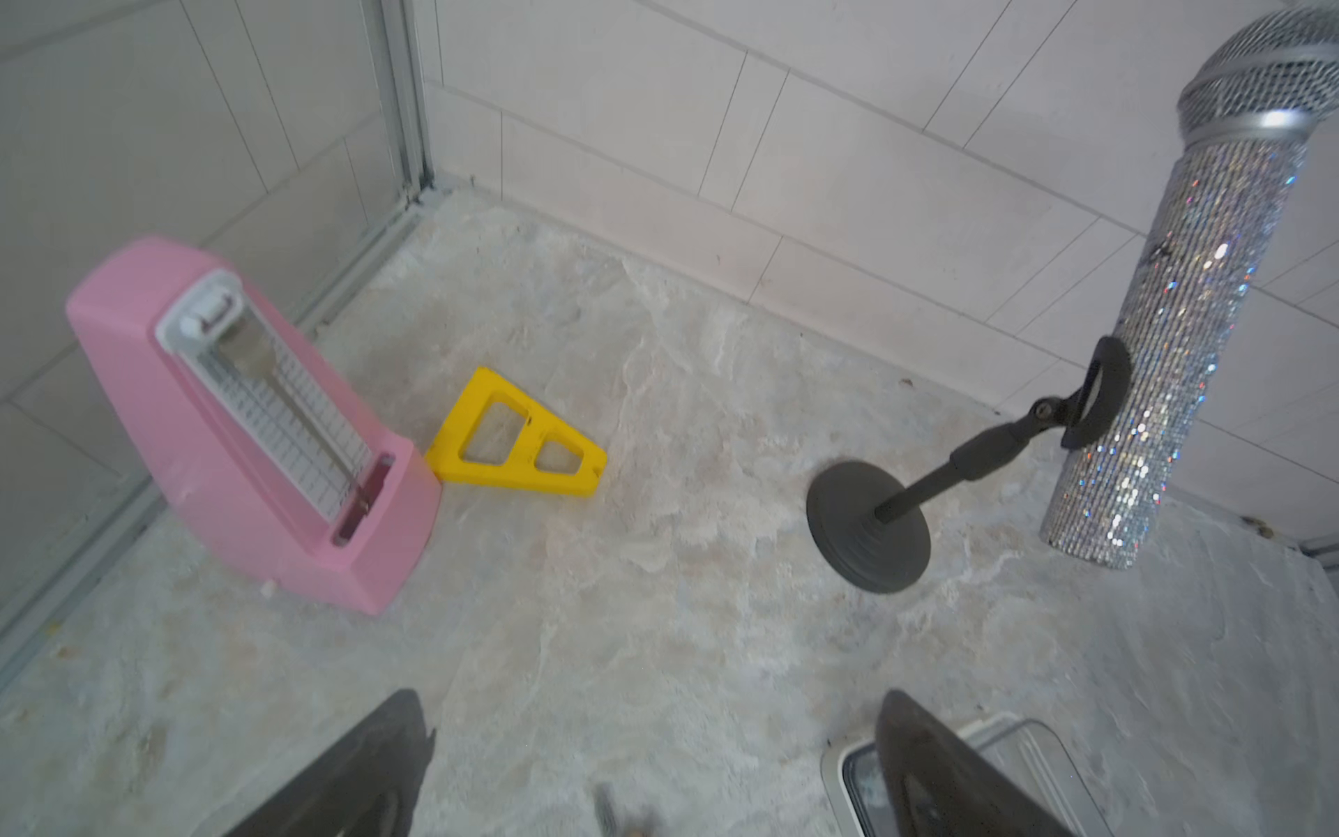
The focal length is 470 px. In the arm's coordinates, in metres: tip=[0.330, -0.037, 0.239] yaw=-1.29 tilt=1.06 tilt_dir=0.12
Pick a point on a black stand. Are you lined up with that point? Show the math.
Black stand: pixel (867, 518)
Going straight down, the gripper lands at: (548, 739)
Gap right in the image ≈ 0.250 m
Gap up in the image ≈ 0.151 m
Image right, in the arm's axes = (cos(yaw), sin(yaw)) = (cos(-1.29), sin(-1.29)) = (0.277, -0.961)
Image up, in the arm's axes = (-sin(yaw), cos(yaw)) = (0.961, 0.277)
Move = gap right × image right + gap up × image up = 0.250 × (0.277, -0.961) + 0.151 × (0.961, 0.277) = (0.214, -0.198) m
Goal = tip + move = (0.330, -0.037) + (0.214, -0.198) = (0.544, -0.235) m
Distance to move = √(0.214² + (-0.198)²) = 0.292 m
Lined up (within 0.02 m)? 0.292 ≥ 0.02, so no
